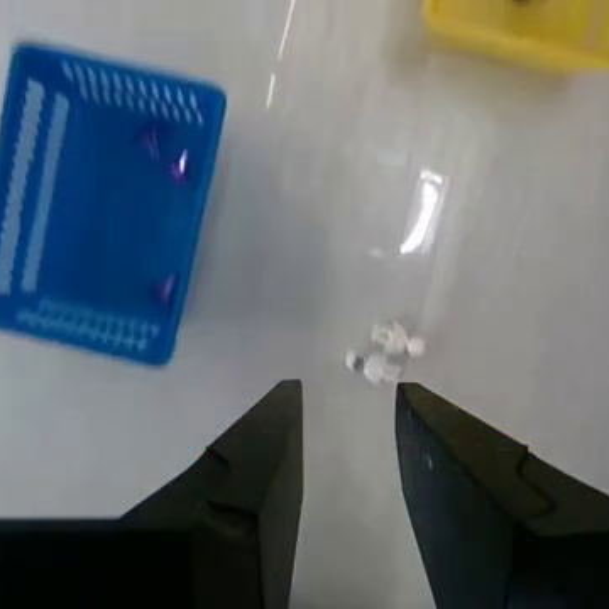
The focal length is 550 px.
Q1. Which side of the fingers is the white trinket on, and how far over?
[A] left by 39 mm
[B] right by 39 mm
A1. B

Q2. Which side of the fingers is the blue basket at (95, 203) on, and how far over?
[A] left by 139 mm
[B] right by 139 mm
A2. A

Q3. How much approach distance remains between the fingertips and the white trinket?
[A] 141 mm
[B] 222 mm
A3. B

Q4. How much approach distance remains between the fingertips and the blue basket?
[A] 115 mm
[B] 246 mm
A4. B

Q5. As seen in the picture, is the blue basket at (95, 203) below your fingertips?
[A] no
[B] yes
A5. A

